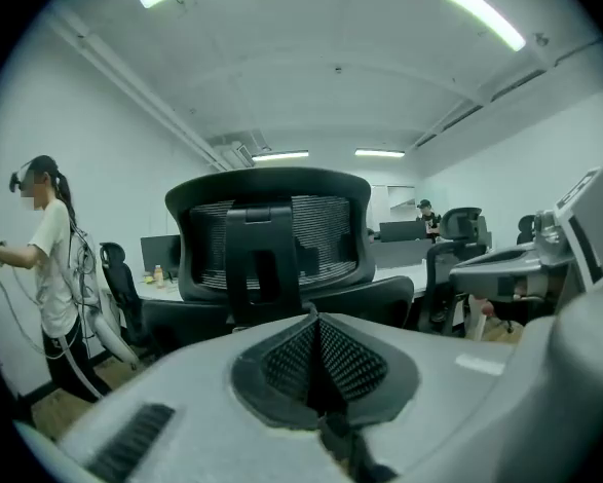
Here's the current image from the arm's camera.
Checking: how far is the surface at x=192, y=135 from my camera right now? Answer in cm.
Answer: About 192.3 cm.
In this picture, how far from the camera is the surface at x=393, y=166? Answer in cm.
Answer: About 340.1 cm.
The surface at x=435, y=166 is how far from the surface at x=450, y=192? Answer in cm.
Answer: About 83.1 cm.
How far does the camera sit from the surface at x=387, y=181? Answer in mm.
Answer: About 3435 mm.
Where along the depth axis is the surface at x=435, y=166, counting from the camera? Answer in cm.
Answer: About 288.8 cm.
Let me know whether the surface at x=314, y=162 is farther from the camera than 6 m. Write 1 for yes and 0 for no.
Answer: 0
